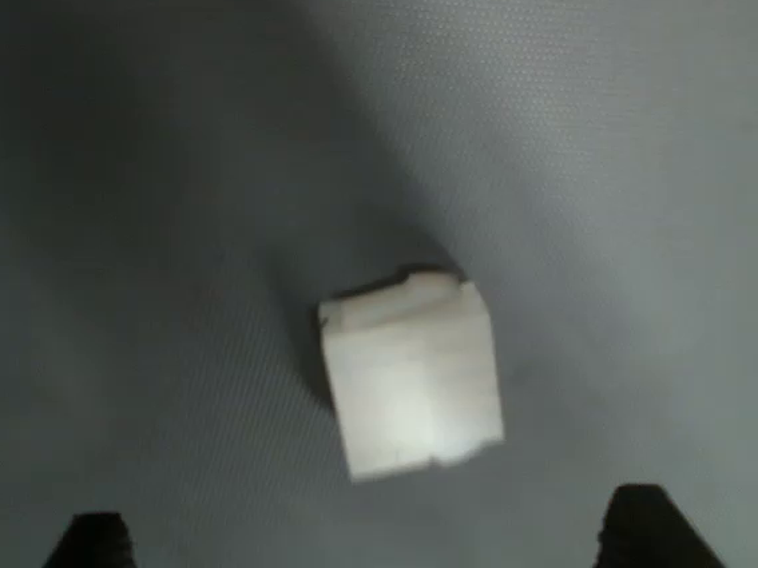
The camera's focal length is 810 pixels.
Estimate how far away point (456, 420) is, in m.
0.145
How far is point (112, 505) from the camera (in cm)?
16.2
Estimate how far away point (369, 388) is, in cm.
14.1
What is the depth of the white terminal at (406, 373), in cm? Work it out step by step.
True size ≈ 2.8 cm
Opposite edges: (332, 387), (494, 358)
Size in the image = sqrt((494 - 332)^2 + (387 - 358)^2) = 165 px
Distance = focal length * true size / size in the image = 810 * 2.8 / 165 = 13.7 cm
